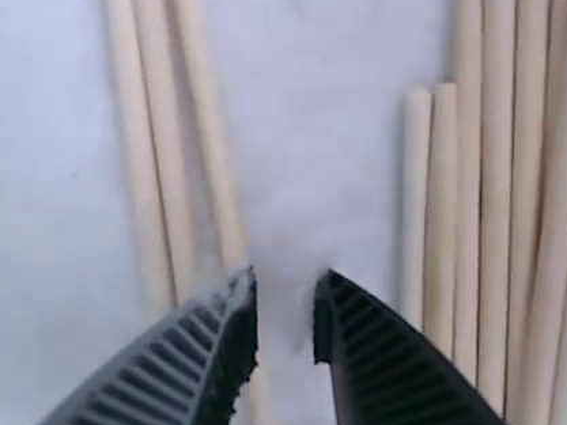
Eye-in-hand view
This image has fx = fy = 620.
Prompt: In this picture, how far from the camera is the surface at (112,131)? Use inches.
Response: 4.9 inches

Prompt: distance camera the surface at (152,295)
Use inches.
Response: 5.3 inches

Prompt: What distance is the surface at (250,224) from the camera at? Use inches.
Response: 5.2 inches

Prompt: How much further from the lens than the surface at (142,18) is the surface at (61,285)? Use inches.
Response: 0.9 inches

